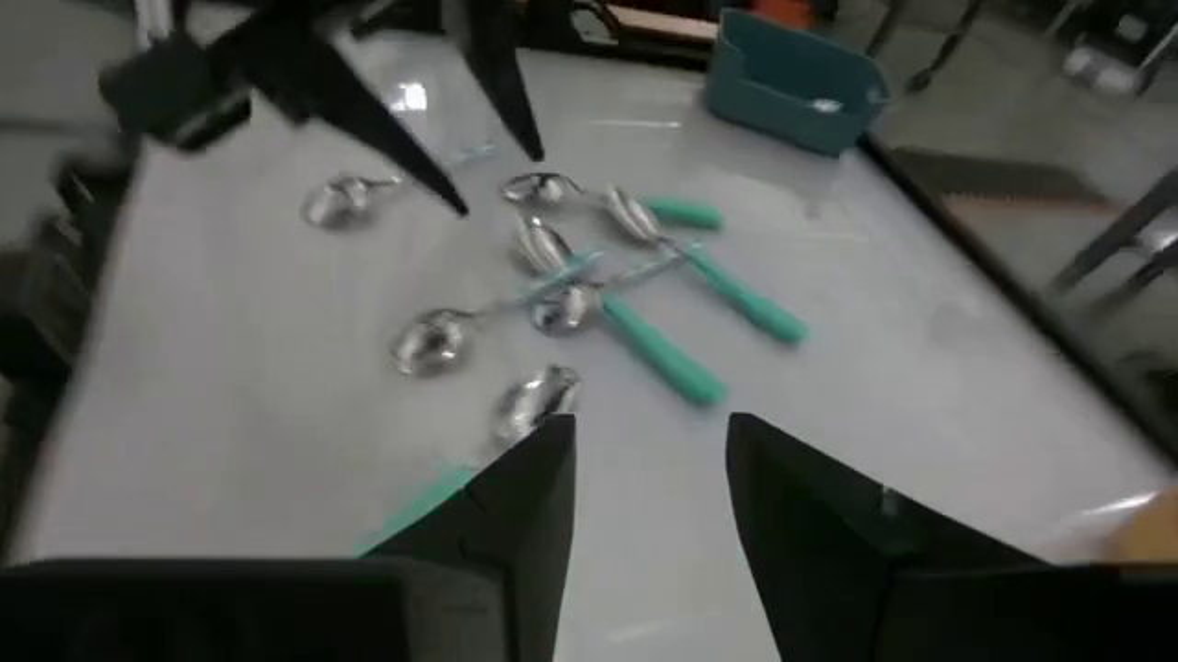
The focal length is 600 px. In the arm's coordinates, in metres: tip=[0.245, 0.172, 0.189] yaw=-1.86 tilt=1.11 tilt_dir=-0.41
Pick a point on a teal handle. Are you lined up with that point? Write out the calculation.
Teal handle: pixel (689, 377)
Where the gripper would land, going straight down: below the image
Offset right in the image ≈ 0.094 m
Offset up in the image ≈ 0.171 m
Image right, in the arm's axes = (cos(yaw), sin(yaw)) = (cos(-1.86), sin(-1.86)) = (-0.285, -0.958)
Image up, in the arm's axes = (-sin(yaw), cos(yaw)) = (0.958, -0.285)
Move = offset right · image right + offset up · image up = 0.094 · (-0.285, -0.958) + 0.171 · (0.958, -0.285) = (0.137, -0.139) m
Target = tip + move = (0.245, 0.172) + (0.137, -0.139) = (0.382, 0.033) m
Distance to move = √(0.137² + (-0.139)²) = 0.195 m
Lined up (within 0.02 m)? 0.195 ≥ 0.02, so no
